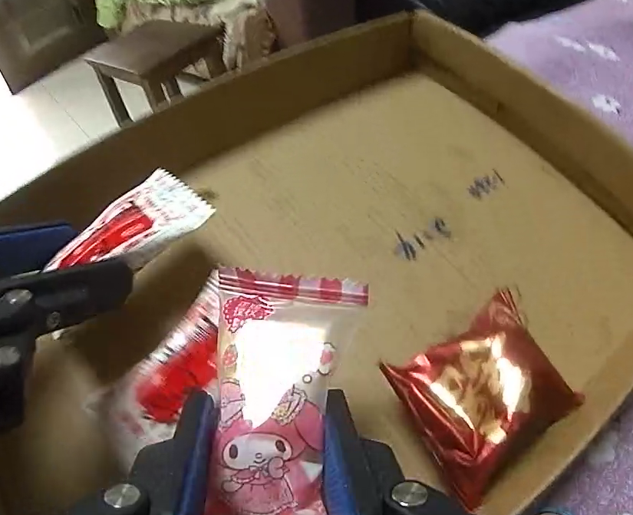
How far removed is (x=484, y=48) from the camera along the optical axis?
0.220 m

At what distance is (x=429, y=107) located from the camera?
0.813ft

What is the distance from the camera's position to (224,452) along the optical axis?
0.105 m

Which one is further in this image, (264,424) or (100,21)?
(100,21)

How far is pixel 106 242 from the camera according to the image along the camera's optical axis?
158 millimetres

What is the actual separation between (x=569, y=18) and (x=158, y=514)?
1.475 ft

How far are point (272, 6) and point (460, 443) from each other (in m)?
1.336

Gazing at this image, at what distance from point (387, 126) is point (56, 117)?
224.9cm

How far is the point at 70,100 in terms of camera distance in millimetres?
2055

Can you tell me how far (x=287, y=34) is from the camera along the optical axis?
1254 millimetres

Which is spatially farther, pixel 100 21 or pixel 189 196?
pixel 100 21

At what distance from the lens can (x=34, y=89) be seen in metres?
2.271

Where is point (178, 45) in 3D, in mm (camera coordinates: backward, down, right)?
(-1083, -546, -339)

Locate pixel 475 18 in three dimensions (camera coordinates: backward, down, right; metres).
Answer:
(-1.060, -0.615, 0.422)

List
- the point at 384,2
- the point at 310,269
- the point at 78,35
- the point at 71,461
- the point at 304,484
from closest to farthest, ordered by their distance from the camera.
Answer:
1. the point at 304,484
2. the point at 71,461
3. the point at 310,269
4. the point at 384,2
5. the point at 78,35

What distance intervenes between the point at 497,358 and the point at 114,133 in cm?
18.3

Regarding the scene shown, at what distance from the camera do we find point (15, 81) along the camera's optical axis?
2.296 metres

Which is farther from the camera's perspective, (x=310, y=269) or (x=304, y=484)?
(x=310, y=269)

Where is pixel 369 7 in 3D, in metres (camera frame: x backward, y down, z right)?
(-1.189, -0.700, 0.163)

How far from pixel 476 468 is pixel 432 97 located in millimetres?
202

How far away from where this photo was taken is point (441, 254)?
0.186 metres

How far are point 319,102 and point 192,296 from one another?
0.133 metres

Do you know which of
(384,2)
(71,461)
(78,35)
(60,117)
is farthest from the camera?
(78,35)
